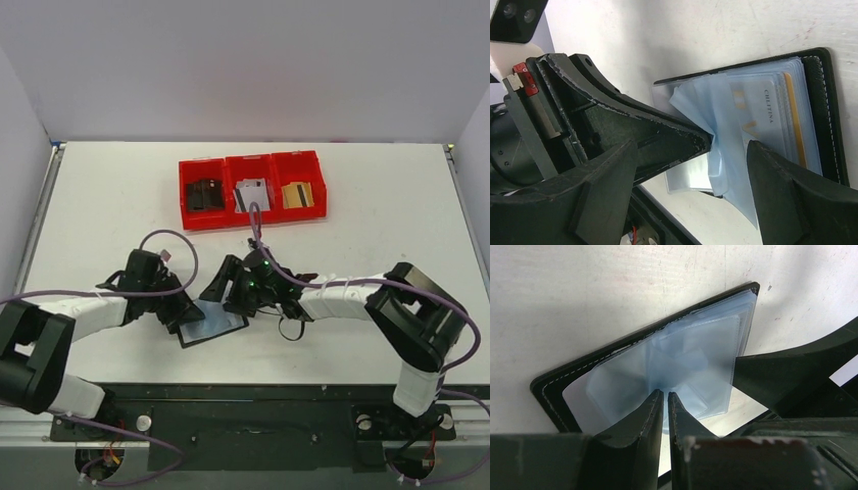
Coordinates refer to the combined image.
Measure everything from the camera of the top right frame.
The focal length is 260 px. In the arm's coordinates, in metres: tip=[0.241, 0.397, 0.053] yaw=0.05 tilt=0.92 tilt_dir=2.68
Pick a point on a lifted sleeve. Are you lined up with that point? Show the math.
Lifted sleeve: pixel (725, 148)
Where the gripper would land if it went straight down: (726, 126)
Offset right in the image ≈ 0.001 m
Offset up in the image ≈ -0.016 m
Image right, in the arm's axes = (cos(yaw), sin(yaw)) = (cos(0.05), sin(0.05)) = (0.999, 0.050)
Image up, in the arm's axes = (-sin(yaw), cos(yaw)) = (-0.050, 0.999)
Move = offset right × image right + offset up × image up = 0.001 × (0.999, 0.050) + (-0.016) × (-0.050, 0.999) = (0.002, -0.016) m
Goal = tip + move = (0.241, 0.397) + (0.002, -0.016) = (0.243, 0.381) m
Length of the move = √(0.002² + (-0.016)²) = 0.016 m
Lined up (within 0.02 m)? 0.016 < 0.02, so yes
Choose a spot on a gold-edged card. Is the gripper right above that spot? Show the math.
Gold-edged card: pixel (794, 118)
Where the gripper would land if it went straight down: (726, 126)
Offset right in the image ≈ 0.044 m
Offset up in the image ≈ 0.025 m
Image right, in the arm's axes = (cos(yaw), sin(yaw)) = (cos(0.05), sin(0.05)) = (0.999, 0.050)
Image up, in the arm's axes = (-sin(yaw), cos(yaw)) = (-0.050, 0.999)
Move = offset right × image right + offset up × image up = 0.044 × (0.999, 0.050) + 0.025 × (-0.050, 0.999) = (0.043, 0.027) m
Goal = tip + move = (0.241, 0.397) + (0.043, 0.027) = (0.284, 0.424) m
Length of the move = √(0.043² + 0.027²) = 0.051 m
Lined up (within 0.02 m)? 0.051 ≥ 0.02, so no
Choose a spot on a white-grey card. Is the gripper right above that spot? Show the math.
White-grey card: pixel (764, 116)
Where the gripper would land if it went straight down: (726, 126)
Offset right in the image ≈ 0.028 m
Offset up in the image ≈ 0.021 m
Image right, in the arm's axes = (cos(yaw), sin(yaw)) = (cos(0.05), sin(0.05)) = (0.999, 0.050)
Image up, in the arm's axes = (-sin(yaw), cos(yaw)) = (-0.050, 0.999)
Move = offset right × image right + offset up × image up = 0.028 × (0.999, 0.050) + 0.021 × (-0.050, 0.999) = (0.027, 0.022) m
Goal = tip + move = (0.241, 0.397) + (0.027, 0.022) = (0.268, 0.419) m
Length of the move = √(0.027² + 0.022²) = 0.035 m
Lined up (within 0.02 m)? 0.035 ≥ 0.02, so no
